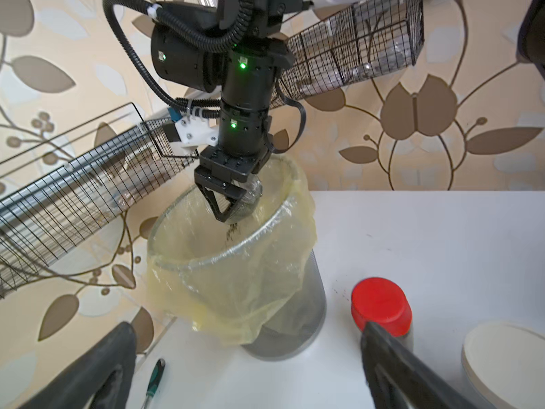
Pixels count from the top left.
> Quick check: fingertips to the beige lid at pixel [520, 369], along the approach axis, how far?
5.7cm.
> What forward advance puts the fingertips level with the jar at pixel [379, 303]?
Approximately 14.5cm.
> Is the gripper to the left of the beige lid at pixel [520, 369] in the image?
yes
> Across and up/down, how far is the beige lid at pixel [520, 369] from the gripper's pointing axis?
It's 24.3cm to the right and 12.8cm down in the gripper's frame.
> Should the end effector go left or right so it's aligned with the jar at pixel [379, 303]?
From what I can see, right.
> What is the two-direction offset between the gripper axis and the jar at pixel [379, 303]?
To line the gripper up with the jar at pixel [379, 303] in its own frame, it should move 16.8cm to the right and 15.0cm down.
